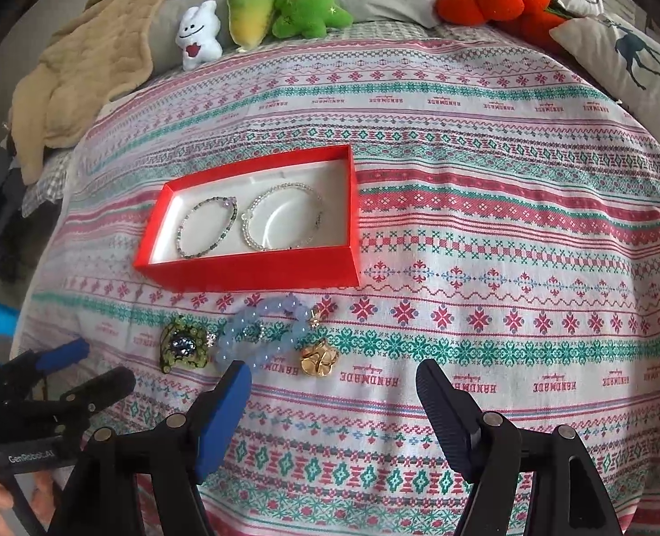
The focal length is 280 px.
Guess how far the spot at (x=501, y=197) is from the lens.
Somewhere near 21.0 centimetres.
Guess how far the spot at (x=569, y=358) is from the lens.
Somewhere near 14.2 centimetres.
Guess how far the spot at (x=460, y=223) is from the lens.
Somewhere near 20.7 centimetres.
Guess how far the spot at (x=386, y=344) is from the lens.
Somewhere near 18.4 centimetres.
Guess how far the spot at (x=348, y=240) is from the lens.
Somewhere near 15.8 centimetres.
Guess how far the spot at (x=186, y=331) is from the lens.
Somewhere near 21.1 centimetres.
